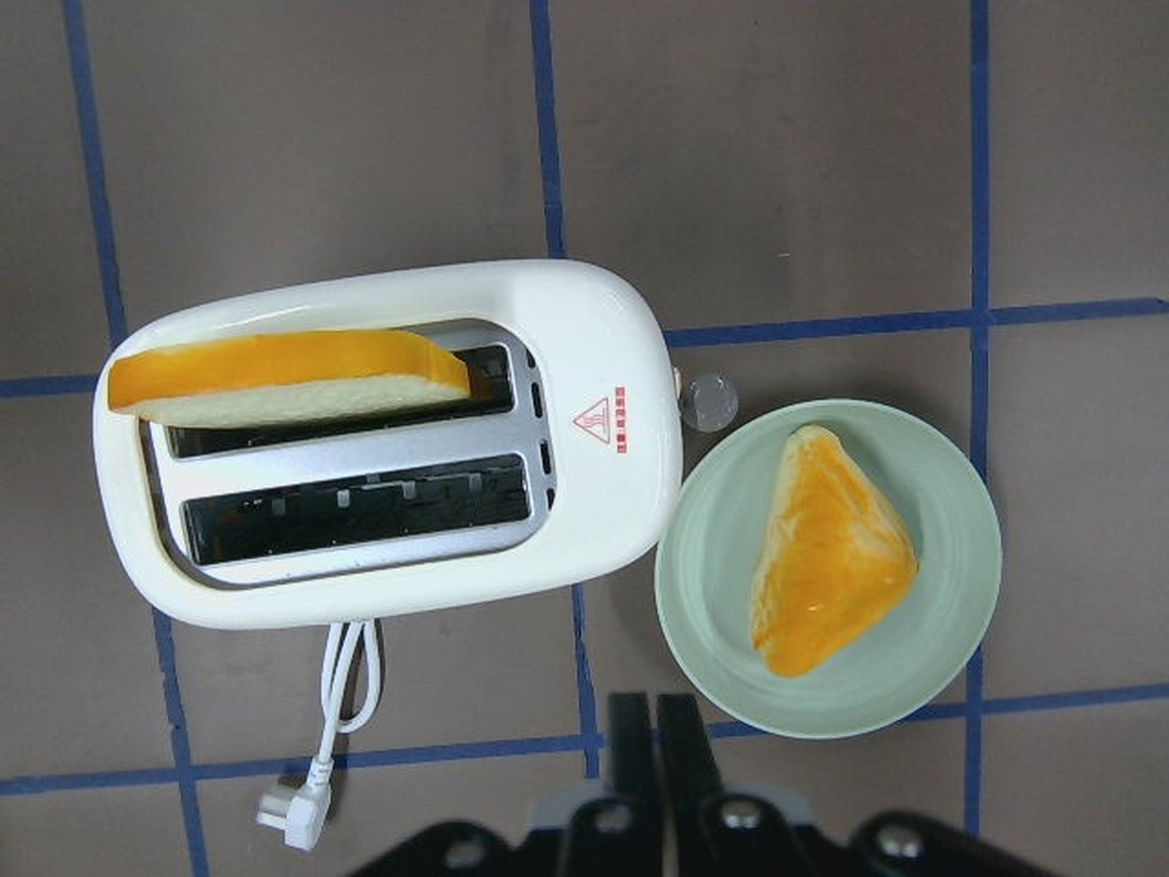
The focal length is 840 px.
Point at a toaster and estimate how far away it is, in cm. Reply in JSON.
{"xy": [534, 485], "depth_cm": 32.7}
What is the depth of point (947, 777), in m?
0.536
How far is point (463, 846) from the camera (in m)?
0.103
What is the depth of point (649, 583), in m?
0.506
